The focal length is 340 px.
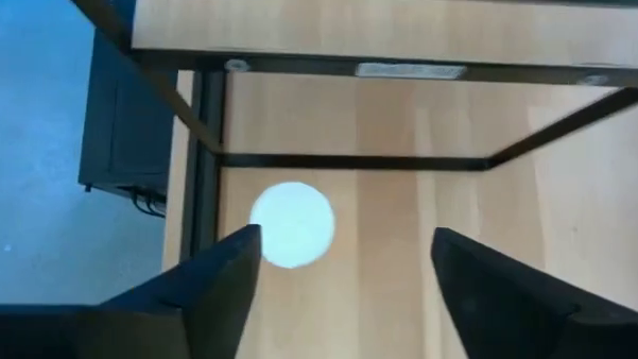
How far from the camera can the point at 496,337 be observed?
0.236 ft

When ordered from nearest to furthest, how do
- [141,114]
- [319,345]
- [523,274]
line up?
[523,274] < [319,345] < [141,114]

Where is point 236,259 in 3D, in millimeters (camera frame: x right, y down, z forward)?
(-19, 18, 78)

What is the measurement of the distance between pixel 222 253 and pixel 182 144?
17.9cm

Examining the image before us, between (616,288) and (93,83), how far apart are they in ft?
2.421

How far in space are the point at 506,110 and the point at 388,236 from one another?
145mm

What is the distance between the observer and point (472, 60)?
121mm

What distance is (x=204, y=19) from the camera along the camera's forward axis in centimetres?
11.7

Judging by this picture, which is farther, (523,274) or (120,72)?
(120,72)

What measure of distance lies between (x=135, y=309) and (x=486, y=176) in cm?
26.7

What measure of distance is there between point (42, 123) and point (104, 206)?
33.8 centimetres

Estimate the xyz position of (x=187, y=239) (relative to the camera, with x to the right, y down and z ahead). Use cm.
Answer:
(-8.6, 3.9, 22.2)

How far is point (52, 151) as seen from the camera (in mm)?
1024

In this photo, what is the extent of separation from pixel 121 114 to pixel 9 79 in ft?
2.745

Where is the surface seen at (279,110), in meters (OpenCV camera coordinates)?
(-0.030, -0.053, 0.266)

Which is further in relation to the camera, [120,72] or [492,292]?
[120,72]

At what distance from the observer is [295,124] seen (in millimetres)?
264

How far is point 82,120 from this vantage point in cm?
105.3

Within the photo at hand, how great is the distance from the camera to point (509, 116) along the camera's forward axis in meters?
0.280

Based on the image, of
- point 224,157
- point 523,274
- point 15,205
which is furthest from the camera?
point 15,205

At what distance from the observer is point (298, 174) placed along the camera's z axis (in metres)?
0.255

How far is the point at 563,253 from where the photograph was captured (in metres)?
0.258
